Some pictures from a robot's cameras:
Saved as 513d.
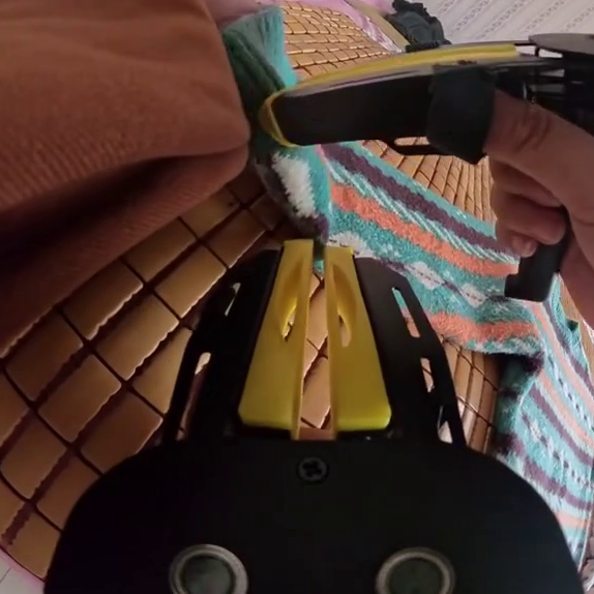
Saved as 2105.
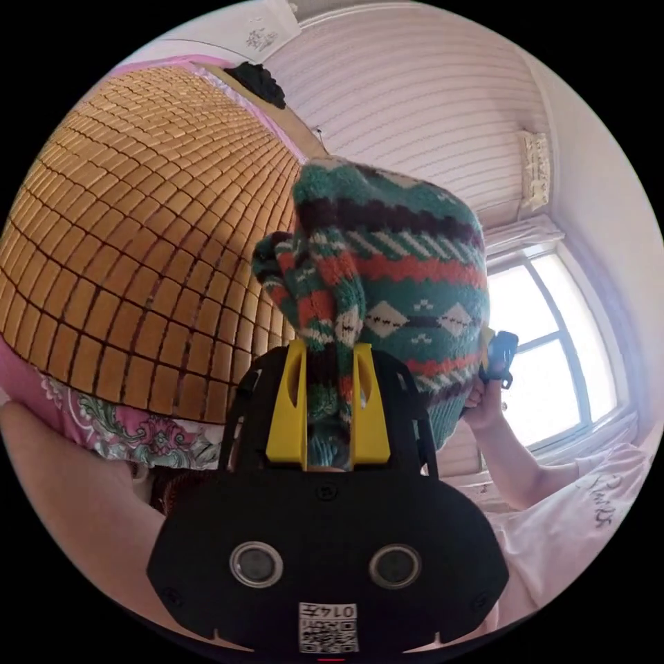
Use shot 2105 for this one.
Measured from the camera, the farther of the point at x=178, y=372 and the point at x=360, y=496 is the point at x=178, y=372.
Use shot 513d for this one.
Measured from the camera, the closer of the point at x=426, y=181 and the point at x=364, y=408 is the point at x=364, y=408.
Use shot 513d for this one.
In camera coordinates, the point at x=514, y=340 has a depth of 25.8 cm.
